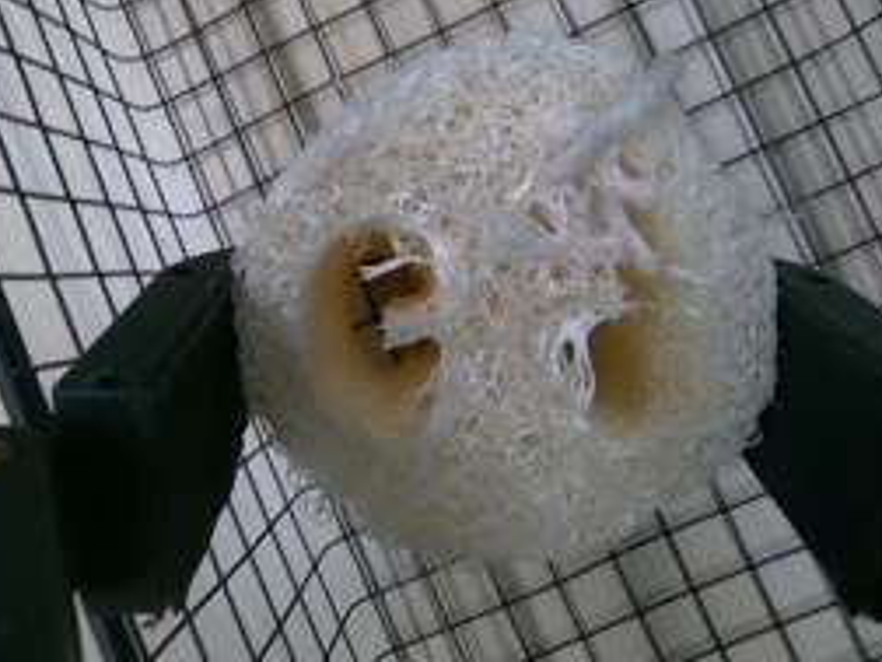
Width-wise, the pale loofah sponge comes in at 5.2 cm.
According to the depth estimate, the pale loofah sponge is 7.3 cm from the camera.
